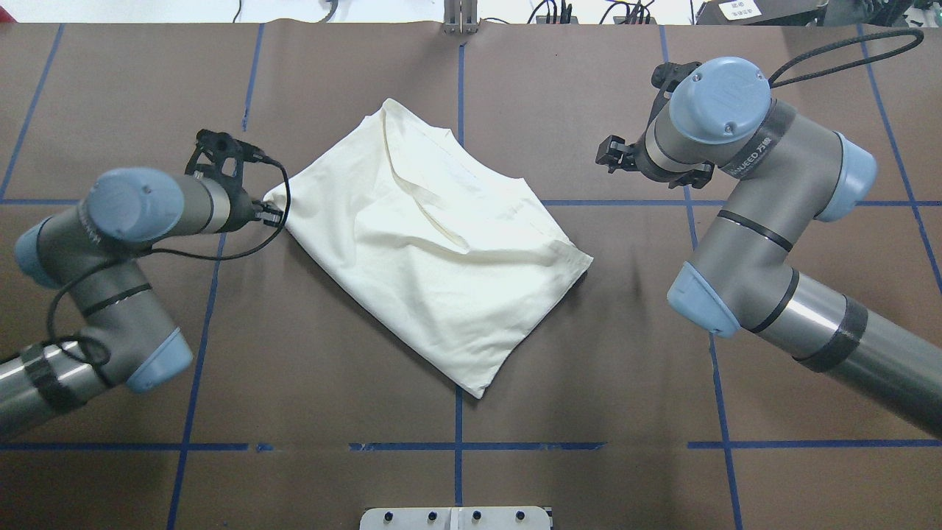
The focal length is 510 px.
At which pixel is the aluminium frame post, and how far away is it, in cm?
(460, 16), 99.0 cm
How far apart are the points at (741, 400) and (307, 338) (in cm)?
68.0
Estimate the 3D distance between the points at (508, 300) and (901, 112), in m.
0.850
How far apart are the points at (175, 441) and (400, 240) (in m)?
0.447
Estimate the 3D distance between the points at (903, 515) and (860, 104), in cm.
71.6
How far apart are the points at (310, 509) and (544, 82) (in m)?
0.831
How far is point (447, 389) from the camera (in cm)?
78.7
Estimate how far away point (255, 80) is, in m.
0.980
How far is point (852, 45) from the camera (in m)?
1.029
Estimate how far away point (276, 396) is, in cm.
78.1
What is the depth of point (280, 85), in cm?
97.7
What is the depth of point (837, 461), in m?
0.757
